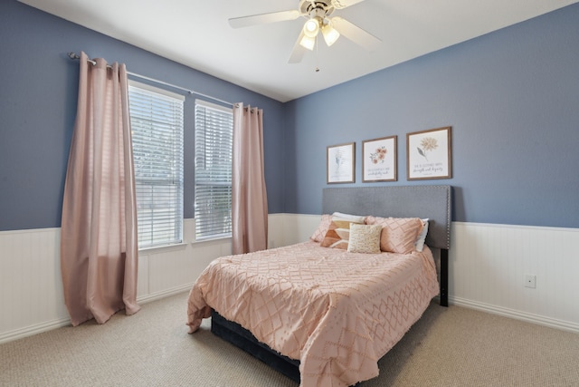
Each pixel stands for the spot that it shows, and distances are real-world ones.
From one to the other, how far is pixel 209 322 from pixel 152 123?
2.10m

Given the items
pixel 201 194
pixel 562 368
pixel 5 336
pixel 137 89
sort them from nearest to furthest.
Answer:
pixel 562 368 → pixel 5 336 → pixel 137 89 → pixel 201 194

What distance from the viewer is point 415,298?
2162 mm

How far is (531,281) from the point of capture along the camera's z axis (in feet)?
7.99

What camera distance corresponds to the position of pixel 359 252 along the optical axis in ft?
8.91

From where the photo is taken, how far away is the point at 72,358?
1893mm

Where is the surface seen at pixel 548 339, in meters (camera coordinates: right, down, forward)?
(2.00, 1.12, 2.13)

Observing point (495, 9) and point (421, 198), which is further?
point (421, 198)

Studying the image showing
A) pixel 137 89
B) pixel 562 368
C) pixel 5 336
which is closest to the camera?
pixel 562 368

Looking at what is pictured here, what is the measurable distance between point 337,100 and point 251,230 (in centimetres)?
213

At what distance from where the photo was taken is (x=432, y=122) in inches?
118

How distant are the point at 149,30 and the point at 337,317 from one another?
2.89 m

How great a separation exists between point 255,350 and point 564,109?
311 cm

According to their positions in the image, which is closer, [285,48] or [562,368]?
[562,368]

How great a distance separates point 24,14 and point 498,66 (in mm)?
4126

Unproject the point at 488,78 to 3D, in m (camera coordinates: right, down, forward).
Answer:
(1.92, -1.10, 2.65)

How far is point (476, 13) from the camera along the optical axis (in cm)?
233

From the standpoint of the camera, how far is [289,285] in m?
1.69

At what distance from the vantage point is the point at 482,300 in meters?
2.69

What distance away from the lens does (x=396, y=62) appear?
3.19m

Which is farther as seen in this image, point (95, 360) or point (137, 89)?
point (137, 89)

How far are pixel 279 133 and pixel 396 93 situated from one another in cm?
187

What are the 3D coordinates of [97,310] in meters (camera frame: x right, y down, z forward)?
(-1.68, 1.02, 2.40)
